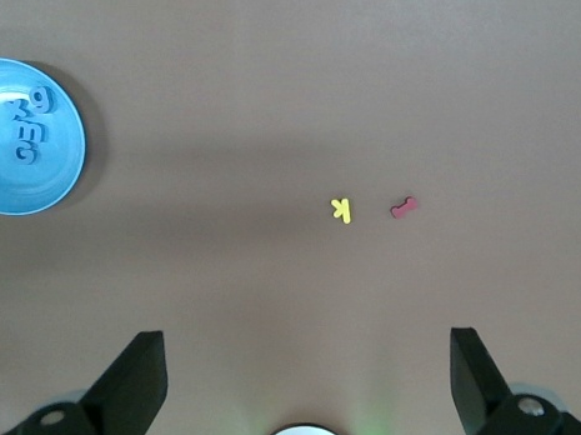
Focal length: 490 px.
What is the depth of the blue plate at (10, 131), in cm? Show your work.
Actual size: about 19.6 cm
Opposite edges: (11, 60), (11, 214)
Apparent size = 214 - 60 = 154 px
Depth = focal length * actual size / apparent size = 490 * 19.6 / 154 = 62.4 cm
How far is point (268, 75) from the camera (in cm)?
60.6
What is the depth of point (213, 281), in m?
0.663
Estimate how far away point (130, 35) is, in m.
0.597
